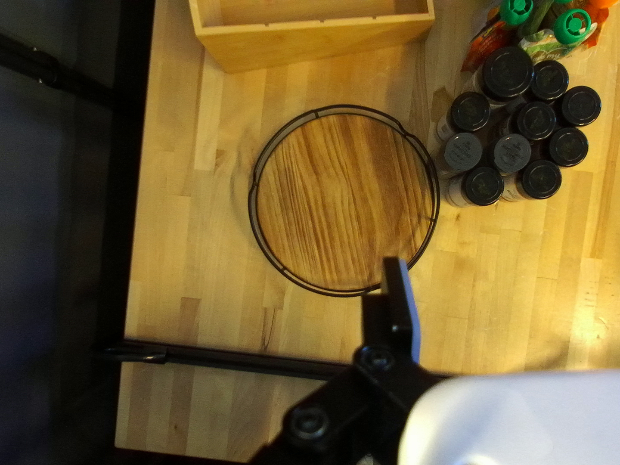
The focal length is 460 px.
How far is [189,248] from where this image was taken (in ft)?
2.075

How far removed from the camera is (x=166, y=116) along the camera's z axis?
2.066ft

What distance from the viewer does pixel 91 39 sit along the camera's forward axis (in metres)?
0.766

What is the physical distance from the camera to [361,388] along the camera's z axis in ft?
0.333

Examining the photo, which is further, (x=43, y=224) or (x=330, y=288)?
(x=43, y=224)

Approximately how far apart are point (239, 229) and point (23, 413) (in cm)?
40.3

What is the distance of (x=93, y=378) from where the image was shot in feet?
2.679

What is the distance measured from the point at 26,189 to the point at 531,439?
0.721 m

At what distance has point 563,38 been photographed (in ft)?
1.418

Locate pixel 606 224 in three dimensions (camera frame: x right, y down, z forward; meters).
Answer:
(0.399, -0.010, 0.579)

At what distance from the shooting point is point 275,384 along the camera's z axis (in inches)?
24.70

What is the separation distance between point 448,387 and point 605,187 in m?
0.628

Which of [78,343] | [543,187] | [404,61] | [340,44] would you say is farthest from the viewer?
[78,343]

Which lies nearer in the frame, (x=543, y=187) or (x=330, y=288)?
(x=543, y=187)

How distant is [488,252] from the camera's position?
594 mm

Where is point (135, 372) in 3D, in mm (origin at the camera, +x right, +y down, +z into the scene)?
(-241, 196, 645)

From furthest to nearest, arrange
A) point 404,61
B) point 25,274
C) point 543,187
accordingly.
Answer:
point 25,274 > point 404,61 > point 543,187

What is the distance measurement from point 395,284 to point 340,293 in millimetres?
473

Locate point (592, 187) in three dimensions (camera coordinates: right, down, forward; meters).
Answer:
(0.378, -0.061, 0.579)

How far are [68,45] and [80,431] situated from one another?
624mm

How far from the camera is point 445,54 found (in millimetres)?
593

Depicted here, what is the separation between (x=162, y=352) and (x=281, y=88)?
387 millimetres

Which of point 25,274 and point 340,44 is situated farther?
point 25,274
